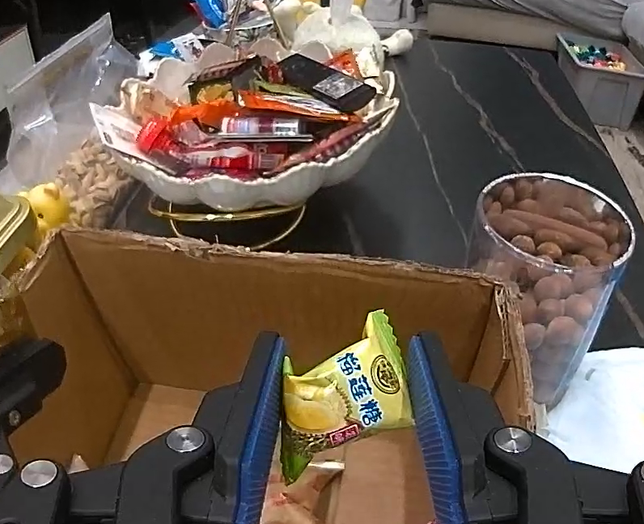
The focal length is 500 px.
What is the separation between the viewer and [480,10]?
1.489m

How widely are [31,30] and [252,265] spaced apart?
160.7 centimetres

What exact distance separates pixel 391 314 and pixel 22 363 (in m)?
0.159

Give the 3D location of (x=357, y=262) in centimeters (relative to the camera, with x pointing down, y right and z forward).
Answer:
(0.0, 1.5, 21.8)

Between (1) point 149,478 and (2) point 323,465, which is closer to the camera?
(1) point 149,478

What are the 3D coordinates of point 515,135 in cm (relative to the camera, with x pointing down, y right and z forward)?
(-15.9, 24.9, 59.5)

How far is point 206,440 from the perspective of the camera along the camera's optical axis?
8.0 centimetres

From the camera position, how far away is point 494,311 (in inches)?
8.24

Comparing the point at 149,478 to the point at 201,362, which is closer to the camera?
the point at 149,478

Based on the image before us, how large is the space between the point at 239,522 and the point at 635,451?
32.1cm

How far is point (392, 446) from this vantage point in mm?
294

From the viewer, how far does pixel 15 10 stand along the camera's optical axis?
1.301 metres

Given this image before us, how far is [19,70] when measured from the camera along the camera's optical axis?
1.297 meters

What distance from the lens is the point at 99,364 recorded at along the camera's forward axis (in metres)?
0.288

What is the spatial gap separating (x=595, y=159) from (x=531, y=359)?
1.307 feet

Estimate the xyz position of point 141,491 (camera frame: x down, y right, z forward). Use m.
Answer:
(0.035, -0.027, 0.067)

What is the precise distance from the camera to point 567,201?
0.285 meters

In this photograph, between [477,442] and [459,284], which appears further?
[459,284]

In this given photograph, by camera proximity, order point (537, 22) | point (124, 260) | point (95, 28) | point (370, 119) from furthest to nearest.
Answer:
point (537, 22)
point (95, 28)
point (370, 119)
point (124, 260)

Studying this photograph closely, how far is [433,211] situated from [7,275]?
388 millimetres

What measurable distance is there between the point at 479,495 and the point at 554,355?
0.758 ft

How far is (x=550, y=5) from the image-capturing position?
1392 millimetres

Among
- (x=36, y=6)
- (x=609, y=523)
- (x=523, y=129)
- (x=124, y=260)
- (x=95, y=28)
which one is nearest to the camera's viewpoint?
(x=609, y=523)
